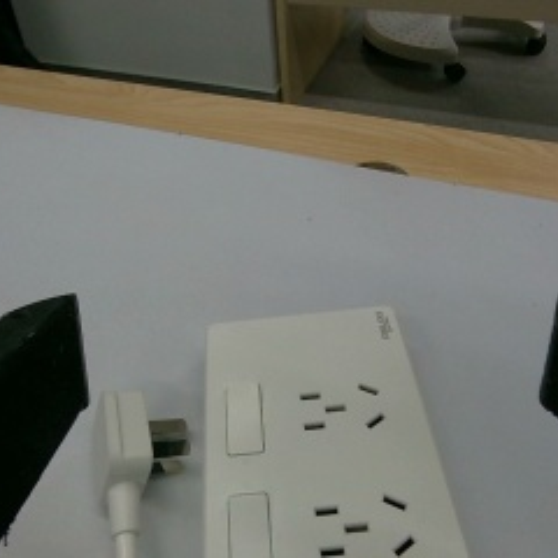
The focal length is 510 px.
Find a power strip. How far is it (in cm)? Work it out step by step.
Location: (326, 487)
Edge pixels: (208, 432), (428, 432)
Apparent size = 428 - 208 = 220 px
Actual size ≈ 8.3 cm
Distance from the camera = focal length * actual size / apparent size = 510 * 8.3 / 220 = 19.2 cm
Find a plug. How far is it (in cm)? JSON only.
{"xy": [140, 445], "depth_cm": 18.3}
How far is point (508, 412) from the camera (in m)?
0.216
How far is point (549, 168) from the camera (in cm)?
35.9
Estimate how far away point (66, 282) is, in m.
0.287
